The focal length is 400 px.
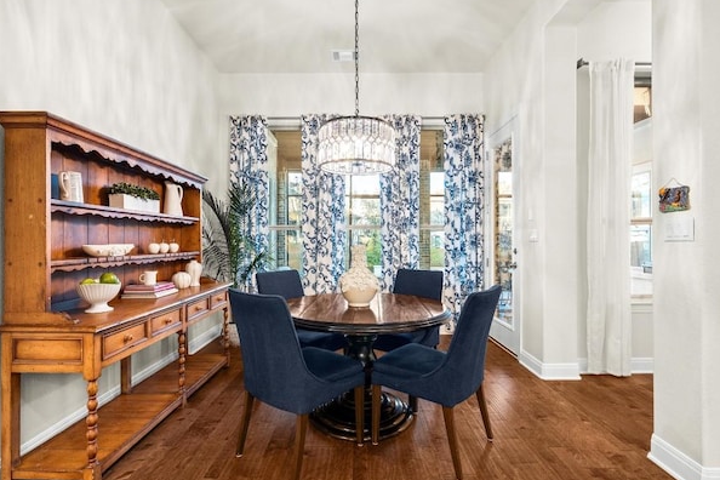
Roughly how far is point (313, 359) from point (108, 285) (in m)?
1.19

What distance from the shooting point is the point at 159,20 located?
352 centimetres

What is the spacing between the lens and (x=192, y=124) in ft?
13.8

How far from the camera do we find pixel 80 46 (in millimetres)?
2533

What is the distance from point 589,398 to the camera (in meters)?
3.01

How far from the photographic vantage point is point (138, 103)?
10.5 feet

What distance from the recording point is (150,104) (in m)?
3.39

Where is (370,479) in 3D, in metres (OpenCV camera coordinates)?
(0.05, 1.20, 1.99)

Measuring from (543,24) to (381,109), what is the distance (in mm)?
2042

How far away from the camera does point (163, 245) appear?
3.09 metres

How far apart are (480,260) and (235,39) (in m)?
3.76

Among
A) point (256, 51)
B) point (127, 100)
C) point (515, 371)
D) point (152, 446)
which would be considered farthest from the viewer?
point (256, 51)

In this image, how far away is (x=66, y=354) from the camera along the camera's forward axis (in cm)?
183

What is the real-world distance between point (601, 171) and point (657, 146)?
1392 millimetres

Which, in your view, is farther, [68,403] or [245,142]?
[245,142]

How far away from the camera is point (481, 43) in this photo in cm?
430

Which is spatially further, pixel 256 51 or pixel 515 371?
pixel 256 51

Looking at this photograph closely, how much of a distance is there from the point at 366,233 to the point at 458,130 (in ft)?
5.65

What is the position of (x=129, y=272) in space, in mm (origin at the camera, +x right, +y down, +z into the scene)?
(-1727, 241, 2938)

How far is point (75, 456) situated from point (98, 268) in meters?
1.16

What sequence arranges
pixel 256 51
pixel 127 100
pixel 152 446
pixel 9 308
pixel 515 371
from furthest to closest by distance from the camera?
pixel 256 51, pixel 515 371, pixel 127 100, pixel 152 446, pixel 9 308

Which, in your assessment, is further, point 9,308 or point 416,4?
point 416,4

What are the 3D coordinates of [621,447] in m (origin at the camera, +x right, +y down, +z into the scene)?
(1.50, 1.20, 2.30)
